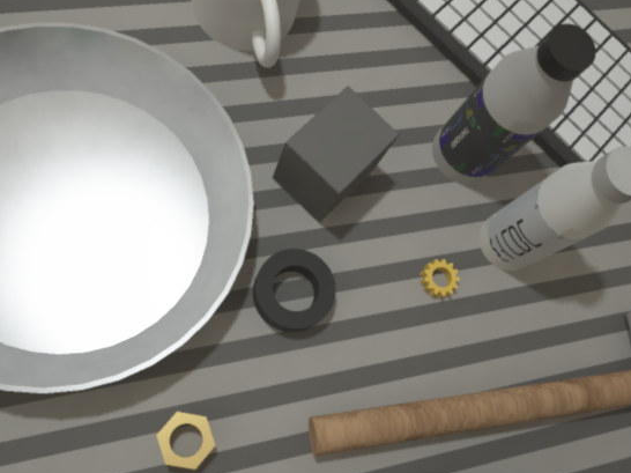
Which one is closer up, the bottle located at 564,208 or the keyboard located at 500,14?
Depth-wise, of the bottle located at 564,208 and the keyboard located at 500,14, the nearer is the bottle.
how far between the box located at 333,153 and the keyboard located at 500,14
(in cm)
The straight-line distance between the box located at 333,153 and the keyboard located at 500,14 is 23 cm.
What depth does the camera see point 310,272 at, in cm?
The picture puts point 310,272 at a depth of 46 cm.
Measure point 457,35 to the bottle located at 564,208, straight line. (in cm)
The real-world distance between point 457,35 and the bottle located at 564,208 is approximately 20 cm.
